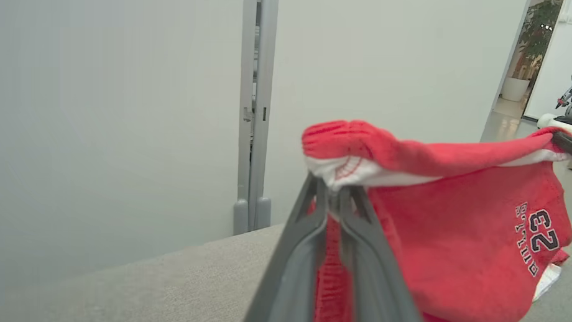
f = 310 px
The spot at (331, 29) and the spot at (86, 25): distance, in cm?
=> 52.6 centimetres.
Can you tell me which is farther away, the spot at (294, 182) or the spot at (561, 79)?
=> The spot at (561, 79).
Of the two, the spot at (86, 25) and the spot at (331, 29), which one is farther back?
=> The spot at (331, 29).
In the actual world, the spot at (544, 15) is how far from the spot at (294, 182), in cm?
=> 454.0 centimetres.
